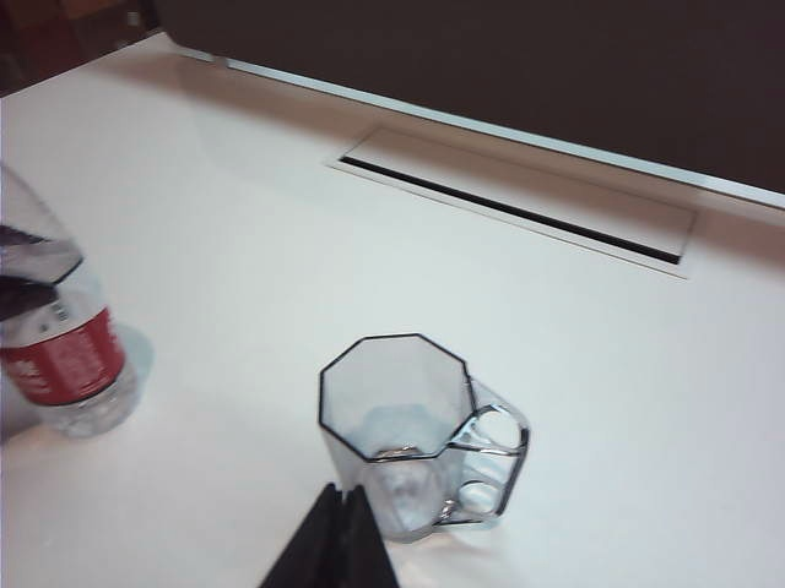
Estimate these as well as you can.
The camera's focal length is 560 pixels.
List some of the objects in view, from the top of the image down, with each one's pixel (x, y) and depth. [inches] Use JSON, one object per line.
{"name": "clear plastic bottle", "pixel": [60, 348], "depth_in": 12.8}
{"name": "clear plastic mug", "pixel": [402, 418], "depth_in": 13.9}

